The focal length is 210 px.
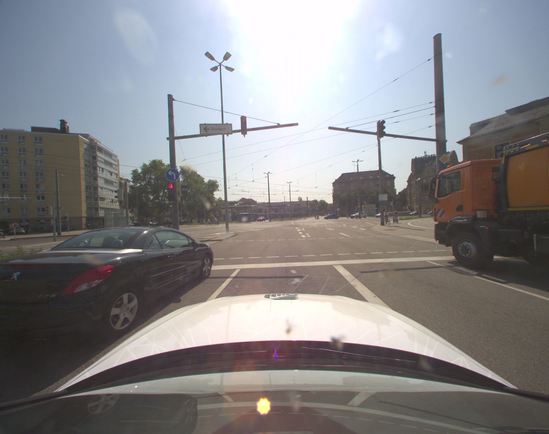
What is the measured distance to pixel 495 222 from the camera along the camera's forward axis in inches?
213

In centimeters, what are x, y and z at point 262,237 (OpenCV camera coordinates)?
(-122, 164, 1551)

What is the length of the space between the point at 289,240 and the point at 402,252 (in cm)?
657

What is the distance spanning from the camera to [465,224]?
6.36 m

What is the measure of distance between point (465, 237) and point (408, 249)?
3.14 m

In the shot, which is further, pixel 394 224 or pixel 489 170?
pixel 394 224

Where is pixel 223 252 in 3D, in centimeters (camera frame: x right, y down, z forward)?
(-243, 160, 913)

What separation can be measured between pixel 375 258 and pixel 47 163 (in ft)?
234

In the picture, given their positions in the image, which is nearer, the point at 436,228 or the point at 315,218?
the point at 436,228

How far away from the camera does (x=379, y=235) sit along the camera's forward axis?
15.0m

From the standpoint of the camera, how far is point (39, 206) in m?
47.3

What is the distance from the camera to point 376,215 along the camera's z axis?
197ft

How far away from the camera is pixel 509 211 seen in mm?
4704

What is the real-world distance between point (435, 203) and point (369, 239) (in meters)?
6.42

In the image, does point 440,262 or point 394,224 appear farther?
point 394,224

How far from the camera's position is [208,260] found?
17.4 feet

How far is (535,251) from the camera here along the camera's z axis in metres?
4.33

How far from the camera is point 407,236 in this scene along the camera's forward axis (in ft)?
45.8

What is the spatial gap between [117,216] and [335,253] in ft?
160

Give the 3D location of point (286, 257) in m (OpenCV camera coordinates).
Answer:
(0.29, 1.52, 7.53)

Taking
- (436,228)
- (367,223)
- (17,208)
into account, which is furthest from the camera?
(17,208)

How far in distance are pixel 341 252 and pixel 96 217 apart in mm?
70042

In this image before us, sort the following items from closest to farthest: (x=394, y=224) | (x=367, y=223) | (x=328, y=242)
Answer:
1. (x=328, y=242)
2. (x=394, y=224)
3. (x=367, y=223)
